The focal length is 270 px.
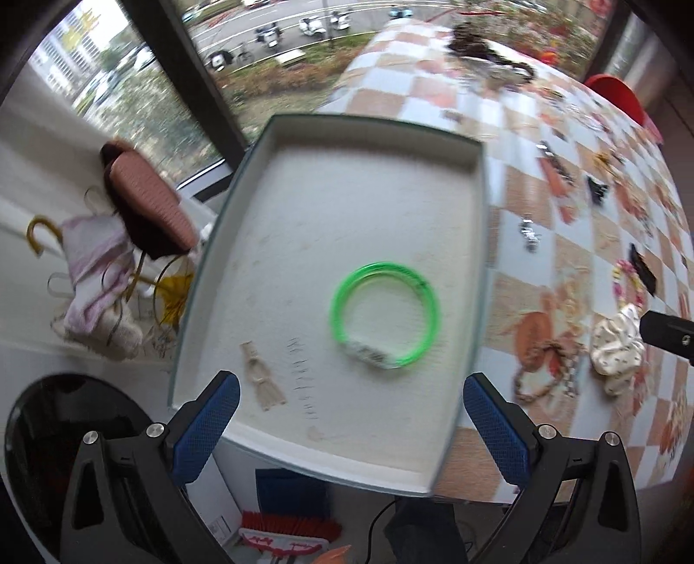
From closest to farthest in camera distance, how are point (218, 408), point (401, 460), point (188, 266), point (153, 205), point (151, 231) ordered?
point (218, 408) → point (401, 460) → point (153, 205) → point (151, 231) → point (188, 266)

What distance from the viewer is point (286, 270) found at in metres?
0.215

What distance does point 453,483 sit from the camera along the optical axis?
168 mm

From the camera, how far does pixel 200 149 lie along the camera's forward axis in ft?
4.246

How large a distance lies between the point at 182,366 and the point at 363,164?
0.794 ft

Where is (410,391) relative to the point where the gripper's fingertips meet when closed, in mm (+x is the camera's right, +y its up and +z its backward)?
(45, -36, -56)

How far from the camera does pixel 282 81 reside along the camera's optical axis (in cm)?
142.1

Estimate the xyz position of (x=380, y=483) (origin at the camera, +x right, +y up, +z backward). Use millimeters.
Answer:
(21, -131, -153)

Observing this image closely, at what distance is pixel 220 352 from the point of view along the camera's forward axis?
0.206 m

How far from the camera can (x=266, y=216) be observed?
0.753 ft

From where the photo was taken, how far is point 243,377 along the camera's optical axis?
7.85 inches

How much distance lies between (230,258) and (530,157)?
349 mm

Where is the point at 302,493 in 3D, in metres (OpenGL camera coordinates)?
(-0.139, -0.573, -0.617)

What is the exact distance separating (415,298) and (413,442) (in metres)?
0.112

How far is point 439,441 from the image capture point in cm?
17.6

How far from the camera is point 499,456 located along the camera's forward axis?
6.9 cm

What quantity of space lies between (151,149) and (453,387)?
2470 mm

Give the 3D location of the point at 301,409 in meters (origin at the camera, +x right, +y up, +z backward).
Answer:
(-0.037, -0.086, -0.190)

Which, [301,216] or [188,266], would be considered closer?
[301,216]

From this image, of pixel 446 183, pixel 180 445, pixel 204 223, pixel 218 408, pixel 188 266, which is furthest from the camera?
pixel 188 266

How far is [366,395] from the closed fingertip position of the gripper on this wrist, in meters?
0.071

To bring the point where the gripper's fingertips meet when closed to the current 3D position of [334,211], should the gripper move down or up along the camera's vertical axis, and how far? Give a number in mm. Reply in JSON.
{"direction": "up", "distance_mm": 108}

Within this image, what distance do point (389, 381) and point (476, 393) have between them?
0.102 meters

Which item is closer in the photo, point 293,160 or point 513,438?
point 513,438

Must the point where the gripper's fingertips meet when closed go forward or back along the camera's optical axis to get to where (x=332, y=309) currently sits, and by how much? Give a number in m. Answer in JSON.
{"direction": "forward", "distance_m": 0.060}

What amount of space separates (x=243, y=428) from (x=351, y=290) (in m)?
0.145

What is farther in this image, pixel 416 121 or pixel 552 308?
pixel 416 121
